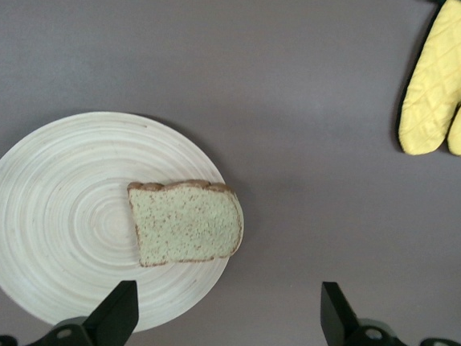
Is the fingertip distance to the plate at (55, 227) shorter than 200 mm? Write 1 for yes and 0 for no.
0

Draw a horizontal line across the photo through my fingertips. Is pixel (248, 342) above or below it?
below

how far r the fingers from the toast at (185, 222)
257 mm

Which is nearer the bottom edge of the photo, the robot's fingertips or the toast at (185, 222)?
the robot's fingertips

